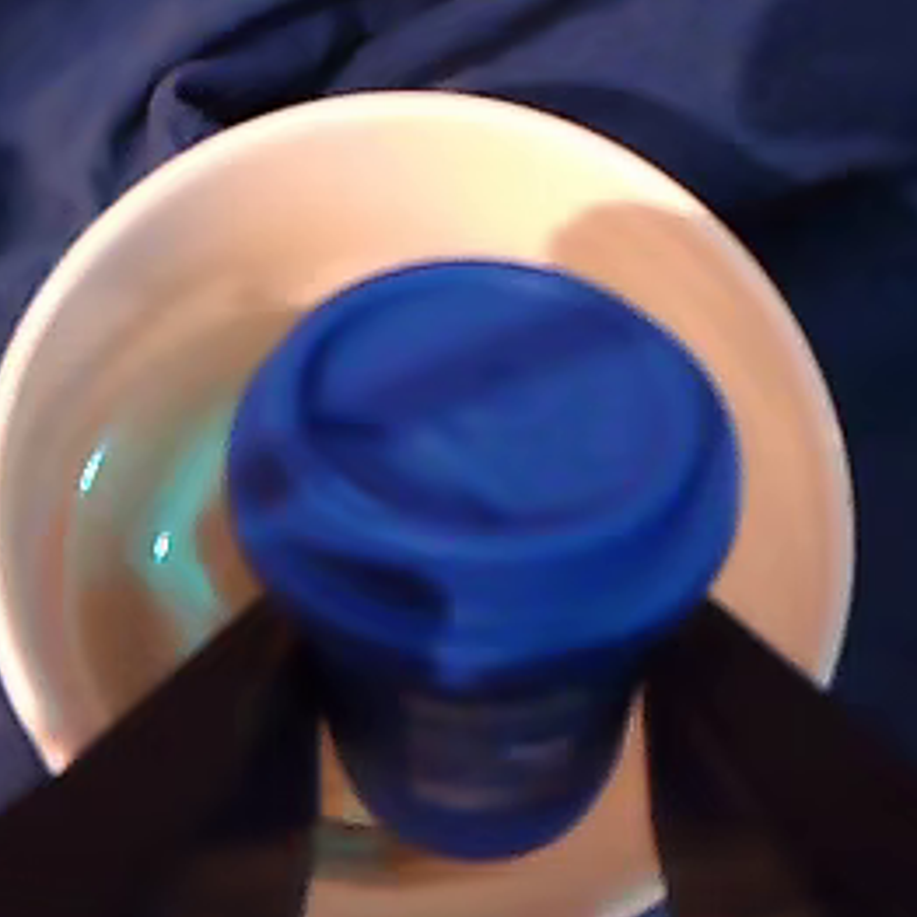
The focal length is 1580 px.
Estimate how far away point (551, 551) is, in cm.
9.4
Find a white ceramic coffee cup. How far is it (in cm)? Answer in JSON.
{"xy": [309, 201], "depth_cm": 16.5}
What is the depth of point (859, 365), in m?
0.234
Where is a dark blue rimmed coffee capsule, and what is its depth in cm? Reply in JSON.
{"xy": [481, 463], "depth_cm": 9.8}
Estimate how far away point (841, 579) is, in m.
0.148
